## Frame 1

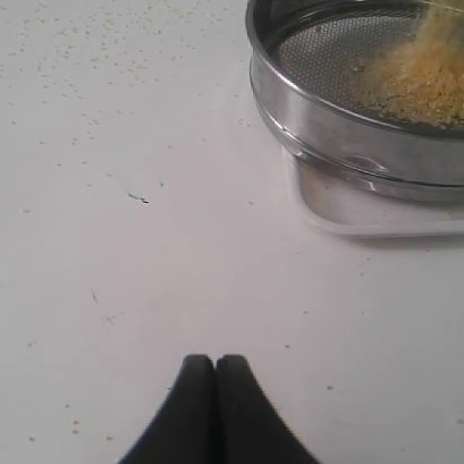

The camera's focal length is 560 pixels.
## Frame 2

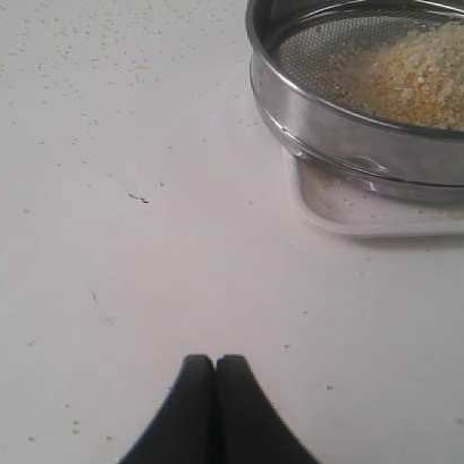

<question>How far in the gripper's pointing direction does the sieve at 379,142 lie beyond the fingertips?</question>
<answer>In the pointing direction, the distance still to close between the jaws and the sieve at 379,142 is 6.6 in.</answer>
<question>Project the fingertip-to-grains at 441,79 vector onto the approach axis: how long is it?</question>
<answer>For the fingertips to be even with the grains at 441,79, the arm must advance 9.2 in.</answer>
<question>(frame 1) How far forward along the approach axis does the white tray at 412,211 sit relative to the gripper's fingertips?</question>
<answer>The forward distance from the fingertips along the approach axis to the white tray at 412,211 is 7.4 in.</answer>
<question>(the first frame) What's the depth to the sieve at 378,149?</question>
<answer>As far as I can tell, the sieve at 378,149 is 10.7 in from the camera.</answer>
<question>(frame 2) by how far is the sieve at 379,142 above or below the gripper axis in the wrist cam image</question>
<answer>The up/down offset of the sieve at 379,142 from the tool axis, in the end effector's frame, is 1.0 in up.</answer>
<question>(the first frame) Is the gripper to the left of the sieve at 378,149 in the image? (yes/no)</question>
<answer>yes</answer>
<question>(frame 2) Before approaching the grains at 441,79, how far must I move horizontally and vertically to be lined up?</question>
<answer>The in-plane displacement between the gripper axis and the grains at 441,79 amounts to 5.2 in right and 1.9 in up.</answer>
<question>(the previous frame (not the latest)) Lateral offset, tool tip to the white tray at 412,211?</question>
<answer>Measured left/right from the fingertips, the white tray at 412,211 sits 4.3 in right.</answer>
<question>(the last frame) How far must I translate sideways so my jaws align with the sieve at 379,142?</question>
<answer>The TCP must translate sideways to align with the sieve at 379,142, by 3.2 in right.</answer>
